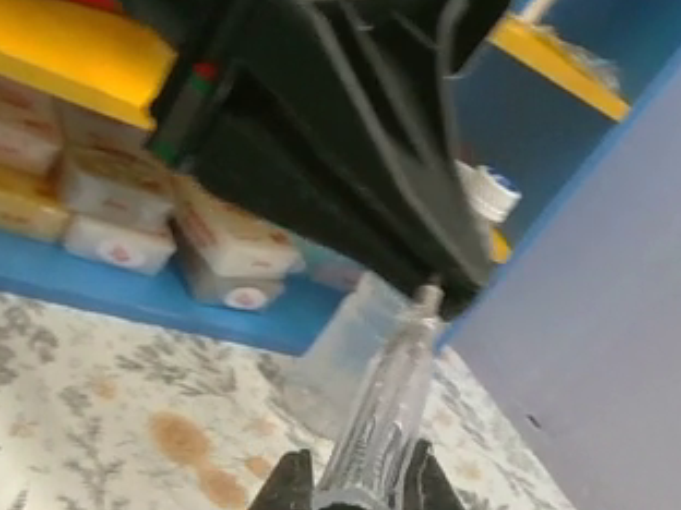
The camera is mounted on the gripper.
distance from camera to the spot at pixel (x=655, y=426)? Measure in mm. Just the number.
703
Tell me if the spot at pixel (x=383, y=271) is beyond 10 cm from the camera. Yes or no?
yes
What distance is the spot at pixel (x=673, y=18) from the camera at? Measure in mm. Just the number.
601
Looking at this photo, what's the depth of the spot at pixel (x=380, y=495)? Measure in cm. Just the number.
11.7
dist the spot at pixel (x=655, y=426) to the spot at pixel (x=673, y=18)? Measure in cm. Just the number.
32.4
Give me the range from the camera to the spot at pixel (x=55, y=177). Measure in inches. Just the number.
21.8
